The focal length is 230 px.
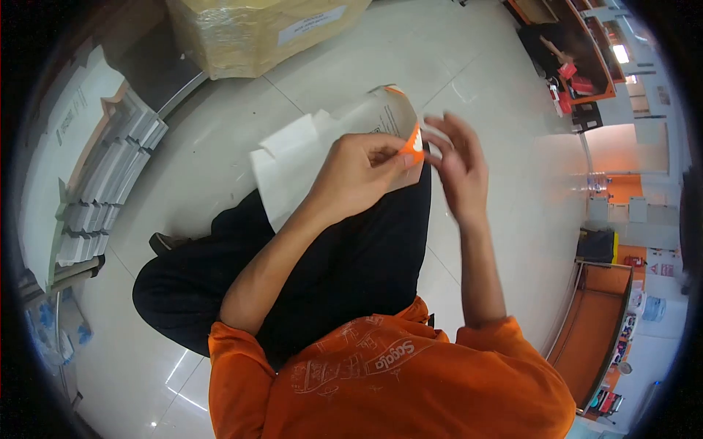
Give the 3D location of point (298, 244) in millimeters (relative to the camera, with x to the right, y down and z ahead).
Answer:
(-60, 24, 228)

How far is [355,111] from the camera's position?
0.308m

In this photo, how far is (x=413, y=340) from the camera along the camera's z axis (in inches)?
9.94

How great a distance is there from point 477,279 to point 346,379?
0.236m

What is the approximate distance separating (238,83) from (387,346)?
2.094 ft

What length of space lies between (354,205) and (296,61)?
20.05 inches

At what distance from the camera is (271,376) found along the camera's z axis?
239mm

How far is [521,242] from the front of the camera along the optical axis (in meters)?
0.775

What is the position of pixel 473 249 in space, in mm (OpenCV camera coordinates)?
(165, 39, 282)

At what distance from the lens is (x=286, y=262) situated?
0.245 metres

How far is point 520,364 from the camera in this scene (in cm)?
15.7

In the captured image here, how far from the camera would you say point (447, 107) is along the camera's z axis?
94.3cm

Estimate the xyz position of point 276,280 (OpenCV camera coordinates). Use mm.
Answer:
(-96, 71, 254)

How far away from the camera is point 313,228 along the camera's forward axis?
22.0 centimetres

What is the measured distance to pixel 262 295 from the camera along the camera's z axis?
0.814 feet
